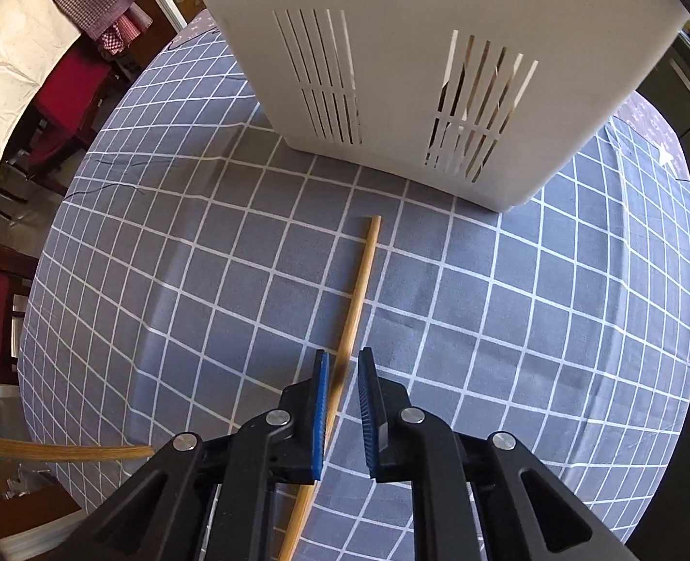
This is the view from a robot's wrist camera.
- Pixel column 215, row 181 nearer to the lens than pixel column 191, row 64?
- yep
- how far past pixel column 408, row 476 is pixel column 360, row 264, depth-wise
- Roughly 0.075 m farther from the camera.
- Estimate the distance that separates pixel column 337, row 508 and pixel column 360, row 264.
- Roughly 0.126 m.
